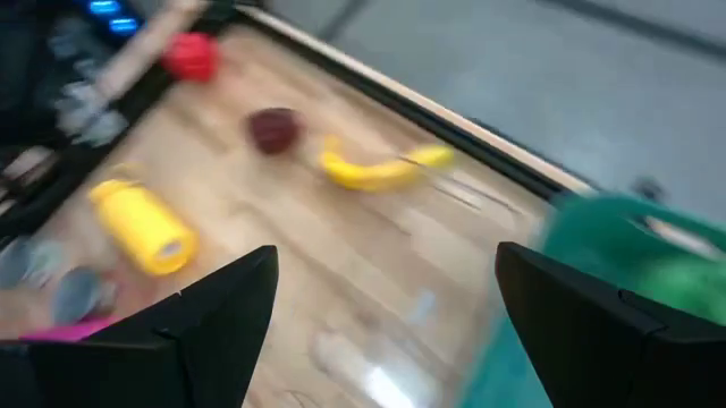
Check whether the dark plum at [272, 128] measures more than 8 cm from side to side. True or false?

false

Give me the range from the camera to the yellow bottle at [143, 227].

48.9 cm or so.

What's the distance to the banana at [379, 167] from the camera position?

46.2 cm, roughly.

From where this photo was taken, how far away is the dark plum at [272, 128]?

About 51.1 cm from the camera.

